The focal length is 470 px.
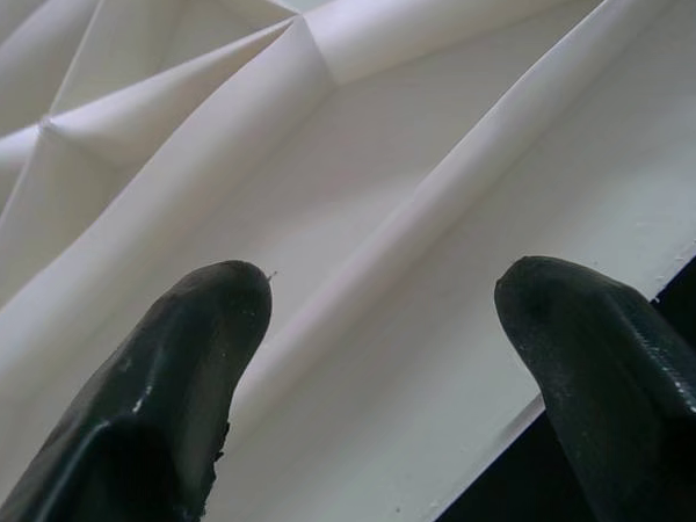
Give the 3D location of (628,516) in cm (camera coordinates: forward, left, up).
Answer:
(6.4, -3.7, -3.4)

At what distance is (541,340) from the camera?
0.083 metres

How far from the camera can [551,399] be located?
0.083 meters

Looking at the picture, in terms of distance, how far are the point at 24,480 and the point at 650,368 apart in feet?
0.258

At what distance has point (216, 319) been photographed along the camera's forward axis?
0.074 metres

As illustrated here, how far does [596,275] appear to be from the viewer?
7.8cm

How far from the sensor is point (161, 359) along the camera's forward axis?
0.199 feet

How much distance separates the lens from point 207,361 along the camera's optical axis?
0.219 ft

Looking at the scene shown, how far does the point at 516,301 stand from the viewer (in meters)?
0.091

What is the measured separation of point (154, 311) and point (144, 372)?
0.017m

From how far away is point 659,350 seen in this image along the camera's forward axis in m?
0.061

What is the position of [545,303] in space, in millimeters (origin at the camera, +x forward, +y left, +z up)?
(82, -34, -7)

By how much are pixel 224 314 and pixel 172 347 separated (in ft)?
0.049

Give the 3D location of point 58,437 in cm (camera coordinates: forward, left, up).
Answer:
(5.7, 3.5, -2.1)

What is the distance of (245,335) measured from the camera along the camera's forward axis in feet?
0.290

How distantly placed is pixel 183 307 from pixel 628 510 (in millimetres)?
68
